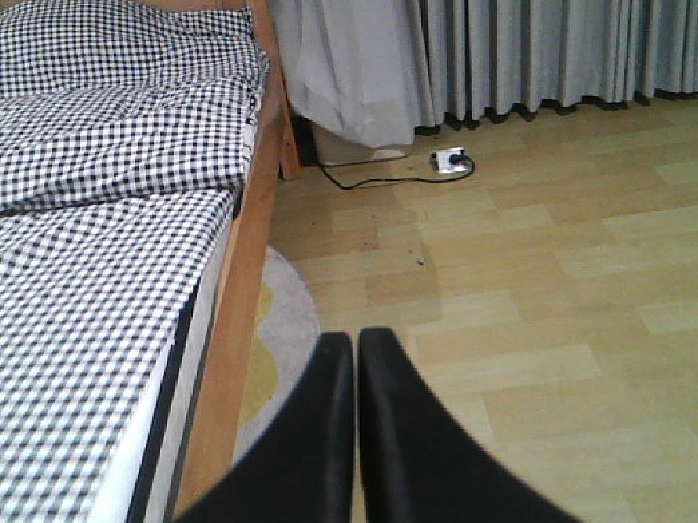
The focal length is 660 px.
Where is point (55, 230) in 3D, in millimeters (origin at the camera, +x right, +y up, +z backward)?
(-507, 54, -1152)

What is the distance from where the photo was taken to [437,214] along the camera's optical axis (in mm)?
1973

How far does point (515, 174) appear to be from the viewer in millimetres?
2107

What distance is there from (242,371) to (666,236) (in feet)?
3.895

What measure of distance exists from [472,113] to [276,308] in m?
1.147

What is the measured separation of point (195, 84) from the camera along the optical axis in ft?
4.841

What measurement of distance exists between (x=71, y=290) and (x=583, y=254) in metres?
1.240

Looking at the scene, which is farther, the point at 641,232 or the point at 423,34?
the point at 423,34

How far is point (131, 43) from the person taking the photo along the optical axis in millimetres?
1796

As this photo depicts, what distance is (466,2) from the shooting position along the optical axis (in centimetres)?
218.6

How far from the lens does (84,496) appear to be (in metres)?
0.688

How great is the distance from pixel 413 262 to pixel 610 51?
3.779 feet

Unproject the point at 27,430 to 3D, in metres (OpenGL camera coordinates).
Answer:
(-0.362, -0.188, -0.770)

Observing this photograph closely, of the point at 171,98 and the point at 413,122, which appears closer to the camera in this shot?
the point at 171,98

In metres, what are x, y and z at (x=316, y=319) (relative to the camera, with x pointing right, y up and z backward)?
(-0.079, -0.139, -1.623)

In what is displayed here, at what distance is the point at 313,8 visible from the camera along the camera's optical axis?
2057 mm

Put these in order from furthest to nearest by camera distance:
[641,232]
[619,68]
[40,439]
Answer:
[619,68], [641,232], [40,439]

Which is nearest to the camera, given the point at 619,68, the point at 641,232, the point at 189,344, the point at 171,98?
the point at 189,344

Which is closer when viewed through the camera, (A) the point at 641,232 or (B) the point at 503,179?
(A) the point at 641,232

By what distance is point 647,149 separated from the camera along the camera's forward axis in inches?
83.62

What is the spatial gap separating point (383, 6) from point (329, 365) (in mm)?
2122

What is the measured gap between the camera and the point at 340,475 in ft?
0.254

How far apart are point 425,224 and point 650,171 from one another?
710 millimetres
